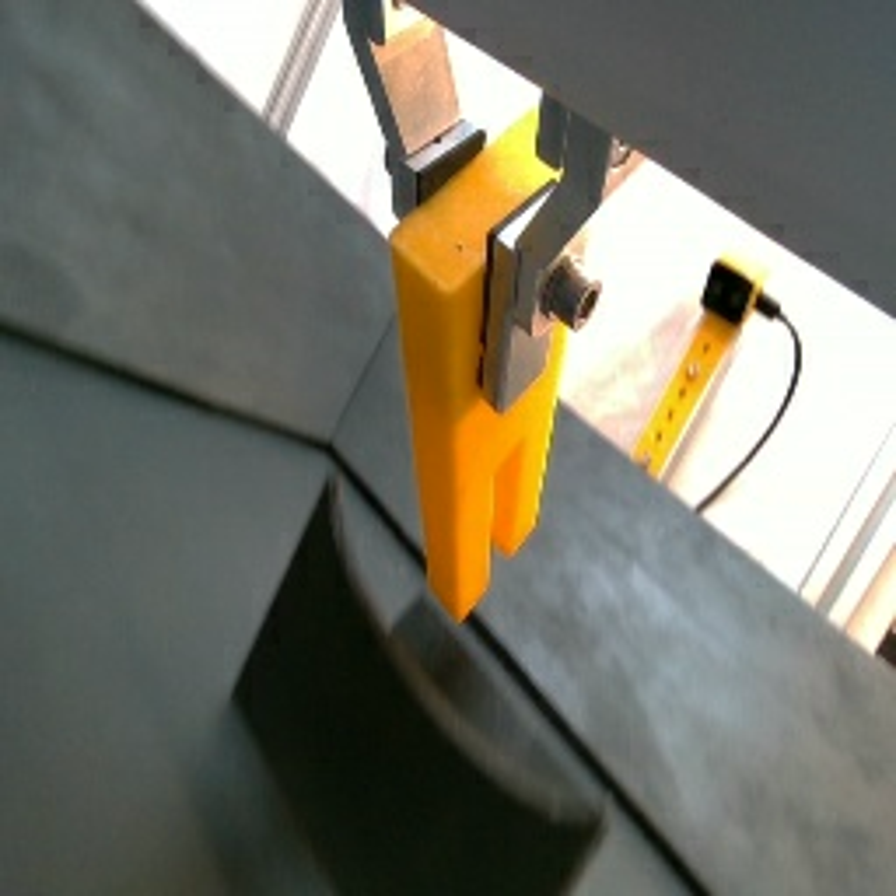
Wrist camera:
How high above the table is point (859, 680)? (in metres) 0.129 meters
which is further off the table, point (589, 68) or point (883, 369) point (883, 369)
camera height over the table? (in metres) 0.130 meters
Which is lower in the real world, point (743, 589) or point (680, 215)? point (743, 589)
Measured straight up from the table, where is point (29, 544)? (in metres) 0.000 meters
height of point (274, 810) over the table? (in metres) 0.000 meters
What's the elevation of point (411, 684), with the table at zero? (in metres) 0.055 meters
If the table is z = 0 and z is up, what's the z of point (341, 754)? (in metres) 0.024 meters
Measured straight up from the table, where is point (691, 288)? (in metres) 0.293 meters
